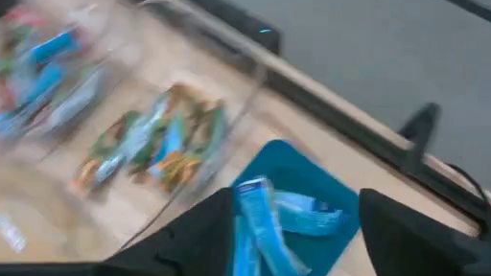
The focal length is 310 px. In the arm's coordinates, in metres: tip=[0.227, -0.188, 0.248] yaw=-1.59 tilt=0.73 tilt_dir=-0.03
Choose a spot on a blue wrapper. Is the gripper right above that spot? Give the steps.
Blue wrapper: pixel (254, 193)
Spot straight below the gripper: (275, 244)
Error right in the picture ≈ -0.022 m
Error up in the picture ≈ 0.052 m
Picture right, in the arm's axes = (cos(yaw), sin(yaw)) = (cos(-1.59), sin(-1.59)) = (-0.019, -1.000)
Picture up, in the arm's axes = (-sin(yaw), cos(yaw)) = (1.000, -0.019)
Move = error right × picture right + error up × picture up = -0.022 × (-0.019, -1.000) + 0.052 × (1.000, -0.019) = (0.052, 0.021) m
Goal = tip + move = (0.227, -0.188) + (0.052, 0.021) = (0.279, -0.167) m
Distance to move = √(0.052² + 0.021²) = 0.056 m
Lined up (within 0.02 m)? 0.056 ≥ 0.02, so no
